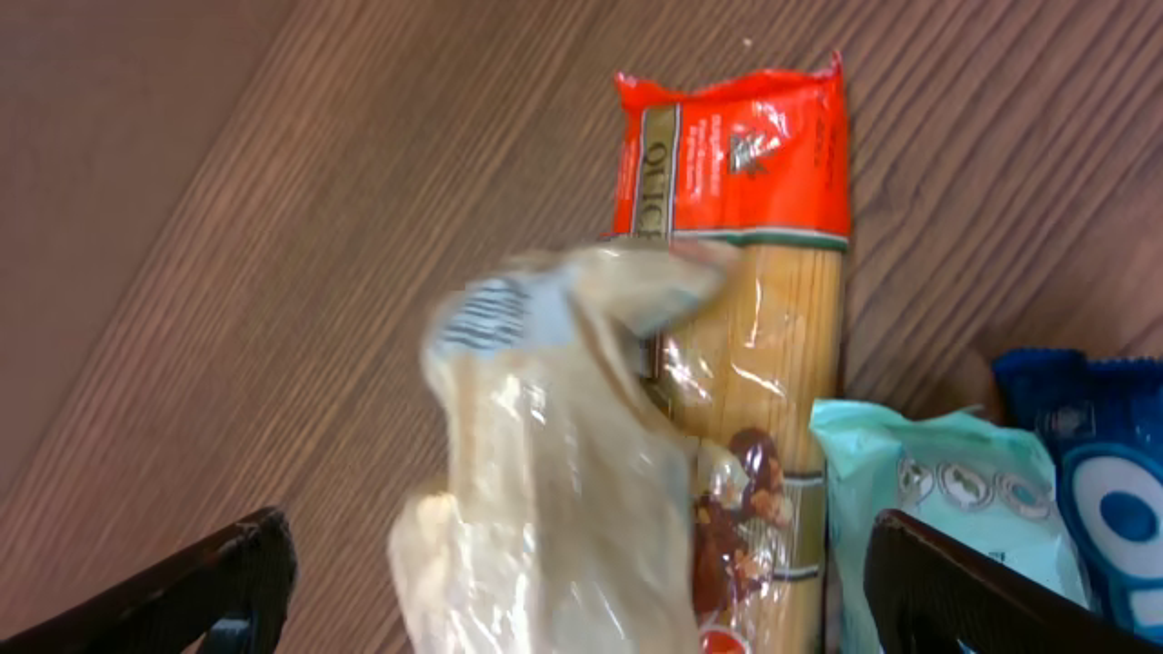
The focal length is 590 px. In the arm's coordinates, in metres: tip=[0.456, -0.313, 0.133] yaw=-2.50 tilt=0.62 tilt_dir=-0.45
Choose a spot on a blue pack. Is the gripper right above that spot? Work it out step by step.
Blue pack: at (1080, 400)
Spot straight below the gripper: (664, 476)
Gap right in the image ≈ 0.113 m
Gap up in the image ≈ 0.021 m
Image right, in the arm's axes = (cos(yaw), sin(yaw)) = (cos(-2.50), sin(-2.50)) = (-0.801, -0.598)
Image up, in the arm's axes = (-sin(yaw), cos(yaw)) = (0.598, -0.801)
Move = gap right × image right + gap up × image up = 0.113 × (-0.801, -0.598) + 0.021 × (0.598, -0.801) = (-0.078, -0.084) m
New position = tip + move = (0.456, -0.313) + (-0.078, -0.084) = (0.378, -0.397) m
Length of the move = √((-0.078)² + (-0.084)²) = 0.115 m
Lined up (within 0.02 m)? 0.115 ≥ 0.02, so no
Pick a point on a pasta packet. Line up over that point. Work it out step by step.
Pasta packet: at (733, 173)
Spot straight below the gripper: (664, 476)
Gap right in the image ≈ 0.020 m
Gap up in the image ≈ 0.096 m
Image right, in the arm's axes = (cos(yaw), sin(yaw)) = (cos(-2.50), sin(-2.50)) = (-0.801, -0.598)
Image up, in the arm's axes = (-sin(yaw), cos(yaw)) = (0.598, -0.801)
Move = gap right × image right + gap up × image up = 0.020 × (-0.801, -0.598) + 0.096 × (0.598, -0.801) = (0.041, -0.089) m
New position = tip + move = (0.456, -0.313) + (0.041, -0.089) = (0.497, -0.402) m
Length of the move = √(0.041² + (-0.089)²) = 0.098 m
Lined up already (within 0.02 m)? 0.098 ≥ 0.02, so no
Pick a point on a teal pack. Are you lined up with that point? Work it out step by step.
Teal pack: at (951, 469)
Spot straight below the gripper: (664, 476)
Gap right in the image ≈ 0.077 m
Gap up in the image ≈ 0.003 m
Image right, in the arm's axes = (cos(yaw), sin(yaw)) = (cos(-2.50), sin(-2.50)) = (-0.801, -0.598)
Image up, in the arm's axes = (-sin(yaw), cos(yaw)) = (0.598, -0.801)
Move = gap right × image right + gap up × image up = 0.077 × (-0.801, -0.598) + 0.003 × (0.598, -0.801) = (-0.060, -0.048) m
New position = tip + move = (0.456, -0.313) + (-0.060, -0.048) = (0.396, -0.361) m
Length of the move = √((-0.060)² + (-0.048)²) = 0.077 m
Lined up (within 0.02 m)? 0.077 ≥ 0.02, so no
